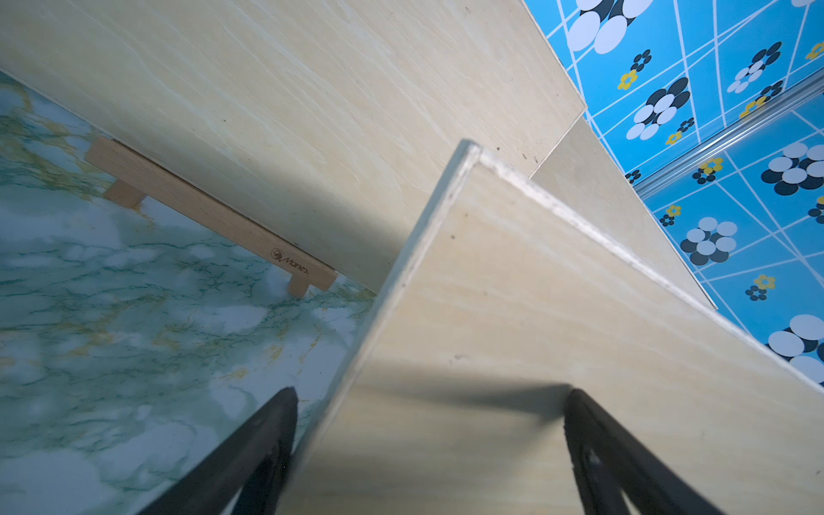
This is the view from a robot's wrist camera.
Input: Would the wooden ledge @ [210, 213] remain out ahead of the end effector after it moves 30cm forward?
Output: no
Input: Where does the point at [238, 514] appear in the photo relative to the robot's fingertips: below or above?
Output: below
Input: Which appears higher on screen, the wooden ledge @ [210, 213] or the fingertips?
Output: the wooden ledge @ [210, 213]
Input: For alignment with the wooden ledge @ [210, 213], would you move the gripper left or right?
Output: left
